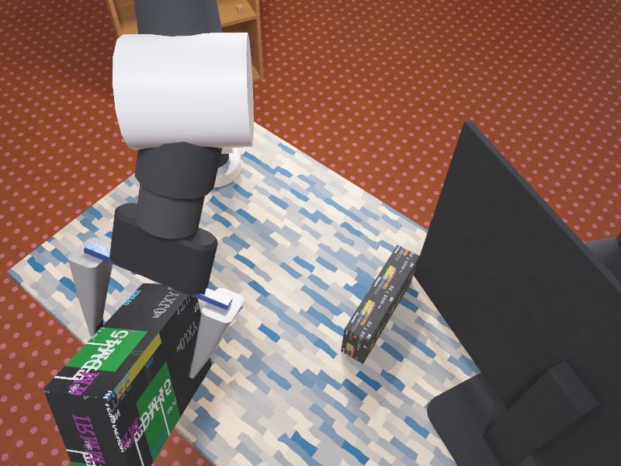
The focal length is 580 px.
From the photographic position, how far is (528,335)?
694mm

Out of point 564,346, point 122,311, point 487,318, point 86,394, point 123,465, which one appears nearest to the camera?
point 86,394

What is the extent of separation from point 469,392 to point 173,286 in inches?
23.28

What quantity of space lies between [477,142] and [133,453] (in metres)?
0.468

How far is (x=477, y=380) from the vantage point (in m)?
0.909

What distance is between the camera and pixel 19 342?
1779mm

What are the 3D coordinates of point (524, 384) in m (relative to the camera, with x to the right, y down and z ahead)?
(0.277, 0.196, 0.746)

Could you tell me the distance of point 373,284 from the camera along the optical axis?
0.912 m

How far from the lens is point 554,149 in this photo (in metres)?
2.277

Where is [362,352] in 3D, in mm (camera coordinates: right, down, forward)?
(81, 187, 900)

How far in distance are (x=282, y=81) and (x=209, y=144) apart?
7.048ft

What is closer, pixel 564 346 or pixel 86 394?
pixel 86 394

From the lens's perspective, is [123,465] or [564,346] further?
[564,346]

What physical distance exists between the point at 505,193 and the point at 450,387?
1.318 feet

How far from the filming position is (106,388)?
46.4 cm

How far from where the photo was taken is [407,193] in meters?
2.138

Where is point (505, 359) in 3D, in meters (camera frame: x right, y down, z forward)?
(0.259, 0.167, 0.765)

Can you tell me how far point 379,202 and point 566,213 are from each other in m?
1.267

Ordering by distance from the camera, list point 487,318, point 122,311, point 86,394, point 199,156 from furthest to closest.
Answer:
point 487,318
point 122,311
point 86,394
point 199,156

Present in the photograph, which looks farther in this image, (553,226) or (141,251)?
(553,226)

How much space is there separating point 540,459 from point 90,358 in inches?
26.24

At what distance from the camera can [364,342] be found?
2.847 feet

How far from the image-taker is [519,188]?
60.5 cm
